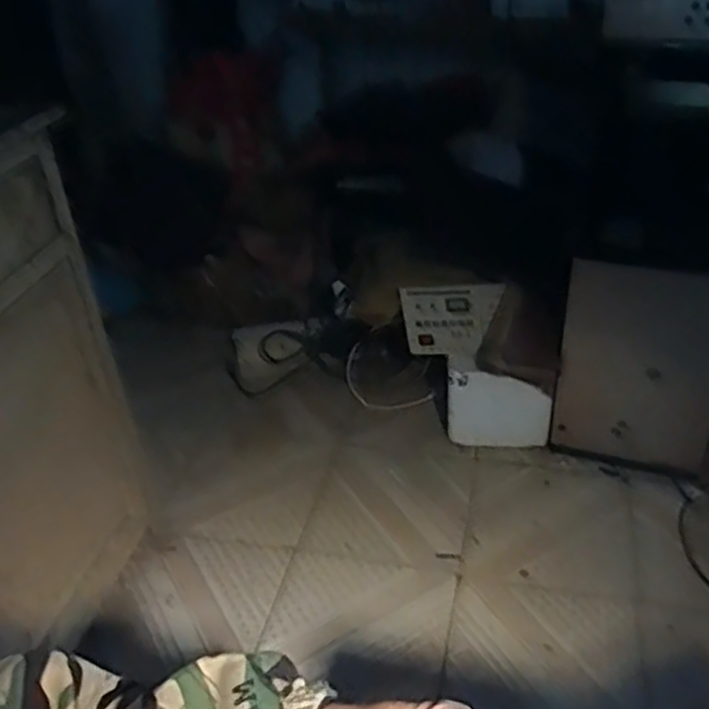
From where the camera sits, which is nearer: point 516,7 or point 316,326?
point 516,7

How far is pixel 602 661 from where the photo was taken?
1.14 meters

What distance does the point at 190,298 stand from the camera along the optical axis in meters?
1.81

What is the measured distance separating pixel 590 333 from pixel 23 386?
0.99 m

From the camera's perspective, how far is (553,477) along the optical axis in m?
1.50

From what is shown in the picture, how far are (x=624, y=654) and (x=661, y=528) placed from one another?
0.938 ft

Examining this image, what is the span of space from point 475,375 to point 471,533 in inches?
12.05

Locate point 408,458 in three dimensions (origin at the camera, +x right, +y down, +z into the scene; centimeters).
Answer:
(11.3, 21.4, 153.6)

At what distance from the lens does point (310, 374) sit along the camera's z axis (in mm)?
1775

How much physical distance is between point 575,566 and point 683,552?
18.9 centimetres

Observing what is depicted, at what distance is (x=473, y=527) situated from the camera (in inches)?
54.95

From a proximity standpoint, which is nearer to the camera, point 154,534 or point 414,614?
point 414,614

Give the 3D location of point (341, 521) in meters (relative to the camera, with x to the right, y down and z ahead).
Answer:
(-0.023, 0.317, 1.418)

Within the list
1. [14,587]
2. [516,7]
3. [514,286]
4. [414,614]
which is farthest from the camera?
[516,7]

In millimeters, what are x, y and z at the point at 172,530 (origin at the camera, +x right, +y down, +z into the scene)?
(-345, 335, 1441)

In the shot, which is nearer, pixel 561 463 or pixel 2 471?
pixel 2 471

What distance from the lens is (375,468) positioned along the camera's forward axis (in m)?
1.51

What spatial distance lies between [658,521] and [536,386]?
33.2 centimetres

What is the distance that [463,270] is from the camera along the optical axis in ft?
4.74

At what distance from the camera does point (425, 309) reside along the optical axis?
58.41 inches

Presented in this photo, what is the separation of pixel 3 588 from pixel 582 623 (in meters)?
0.86

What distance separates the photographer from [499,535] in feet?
4.52

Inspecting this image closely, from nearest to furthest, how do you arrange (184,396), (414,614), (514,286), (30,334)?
(30,334)
(414,614)
(514,286)
(184,396)
